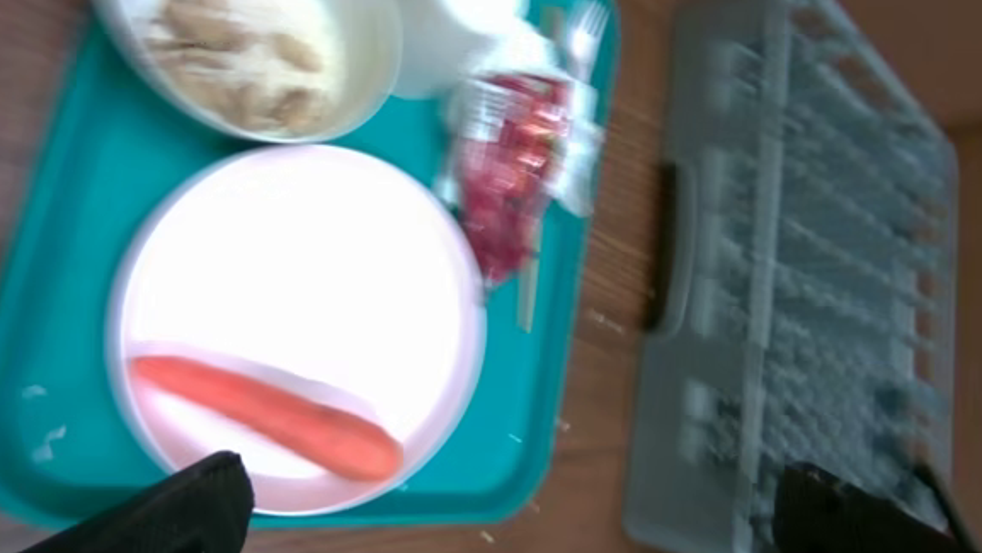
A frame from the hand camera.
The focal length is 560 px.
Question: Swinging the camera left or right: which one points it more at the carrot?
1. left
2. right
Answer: 1.

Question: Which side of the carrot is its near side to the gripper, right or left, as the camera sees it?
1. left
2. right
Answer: 2.

